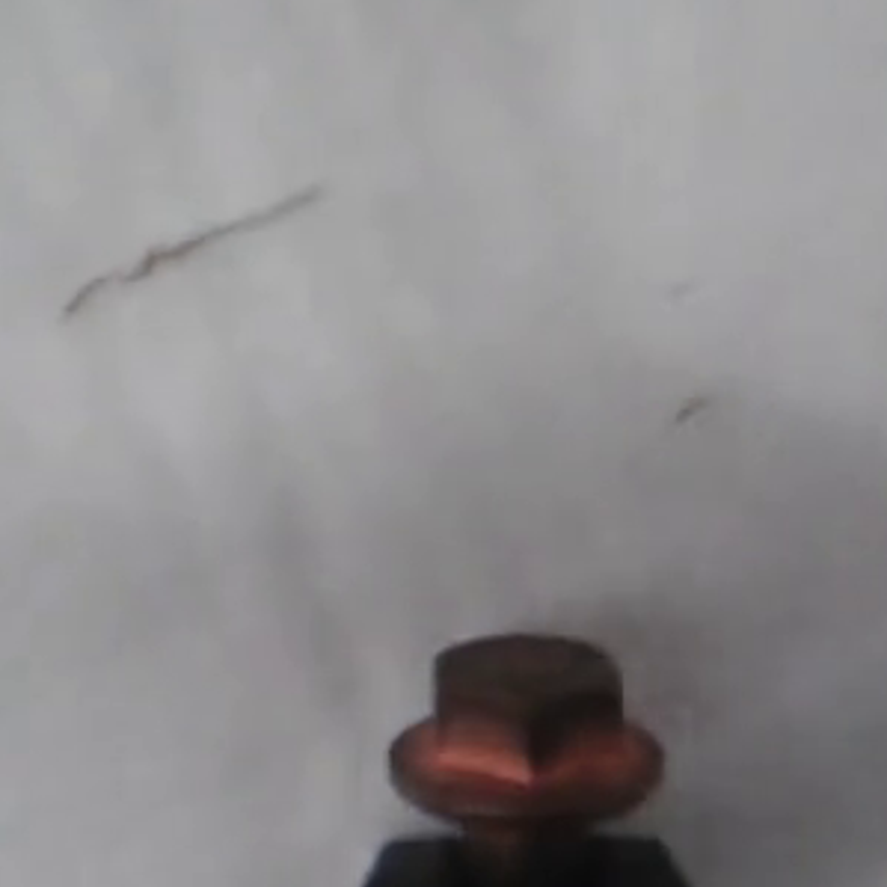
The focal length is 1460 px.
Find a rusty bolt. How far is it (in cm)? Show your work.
Position in the image: (526, 743)
Edges: (407, 731), (645, 731)
Span in the image = 645 - 407 = 238 px
Physical span ≈ 1.8 cm
Distance = focal length · physical span / span in the image = 1460 · 1.8 / 238 = 11.0 cm
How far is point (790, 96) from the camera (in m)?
0.123
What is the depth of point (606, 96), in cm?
12.1
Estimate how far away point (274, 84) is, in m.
0.117
